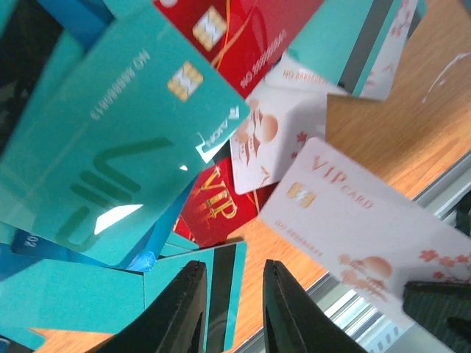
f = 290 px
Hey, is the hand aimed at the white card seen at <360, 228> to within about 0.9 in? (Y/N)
N.

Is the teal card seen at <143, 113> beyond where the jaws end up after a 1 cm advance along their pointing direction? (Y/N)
Y.

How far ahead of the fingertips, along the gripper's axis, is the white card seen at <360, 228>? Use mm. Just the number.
33

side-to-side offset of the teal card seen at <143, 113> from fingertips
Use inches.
left by 1.2

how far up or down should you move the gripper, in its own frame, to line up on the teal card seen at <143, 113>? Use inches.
up by 1.9

